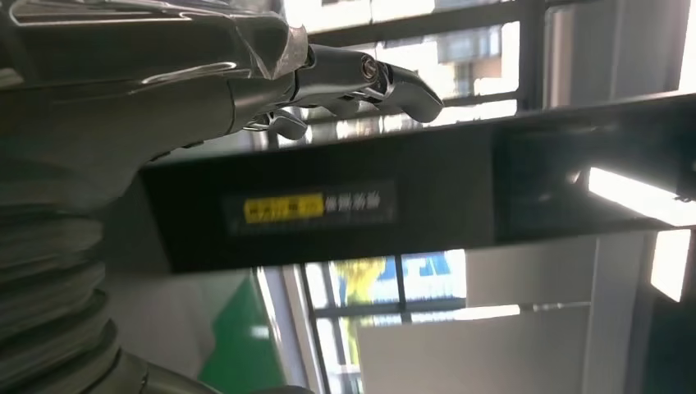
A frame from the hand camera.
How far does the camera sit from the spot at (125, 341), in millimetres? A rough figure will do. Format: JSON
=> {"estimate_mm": 389}
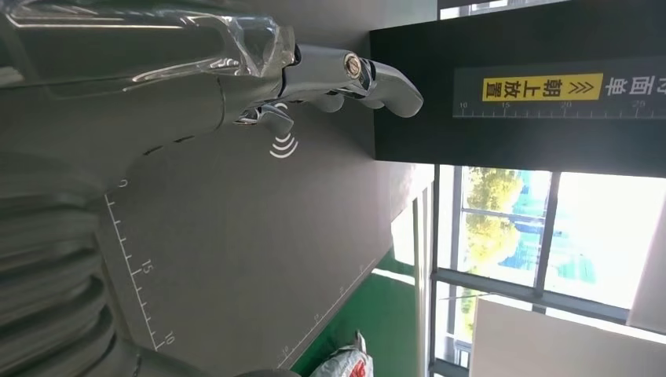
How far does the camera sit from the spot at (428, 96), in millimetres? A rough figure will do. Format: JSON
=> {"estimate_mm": 375}
